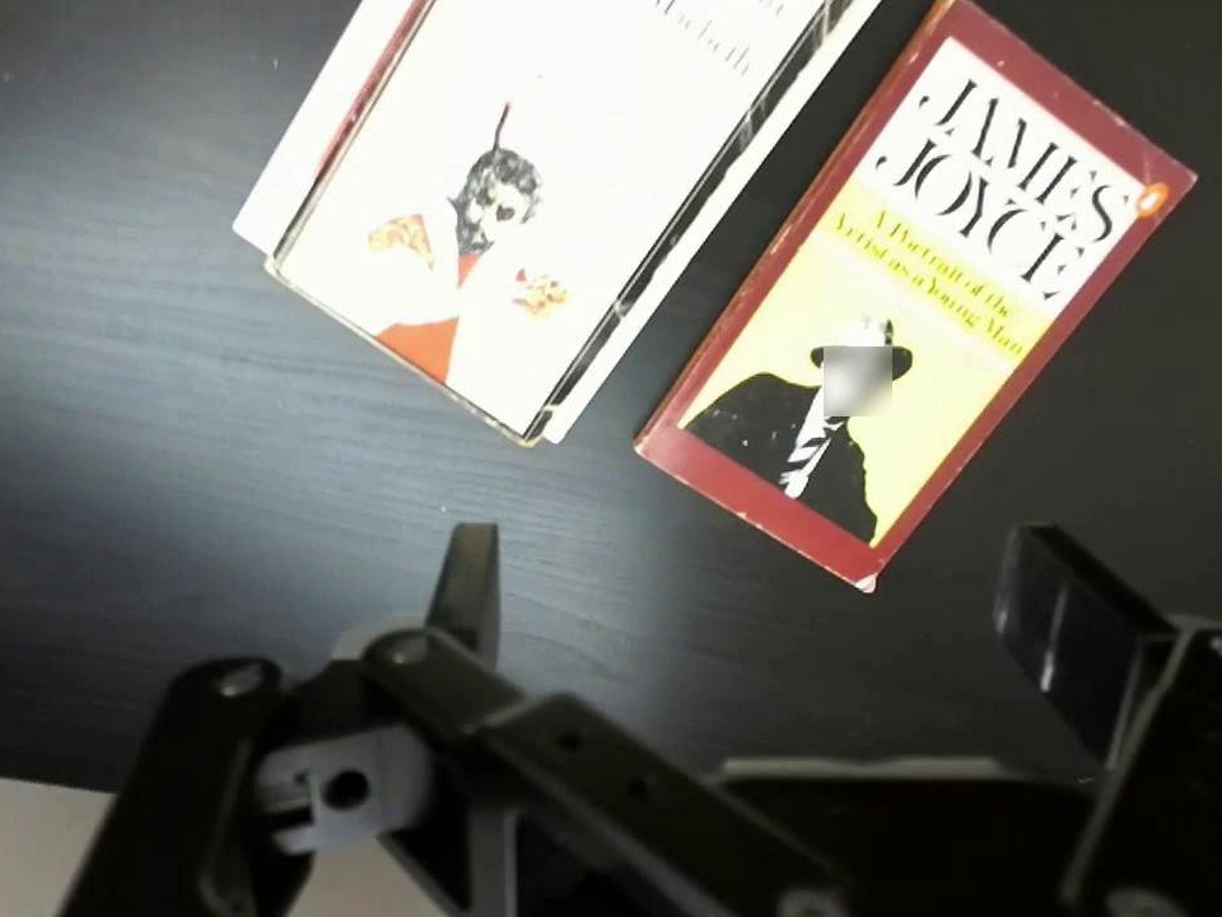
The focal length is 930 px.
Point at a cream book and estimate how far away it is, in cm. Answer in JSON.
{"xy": [584, 166], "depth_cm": 31.8}
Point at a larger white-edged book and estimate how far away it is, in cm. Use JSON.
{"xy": [304, 145], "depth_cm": 31.8}
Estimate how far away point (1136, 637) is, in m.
0.125
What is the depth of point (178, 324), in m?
0.337
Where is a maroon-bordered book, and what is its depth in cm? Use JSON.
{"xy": [917, 305], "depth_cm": 32.9}
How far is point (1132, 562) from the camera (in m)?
0.377
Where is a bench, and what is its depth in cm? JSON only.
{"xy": [643, 600], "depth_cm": 37.6}
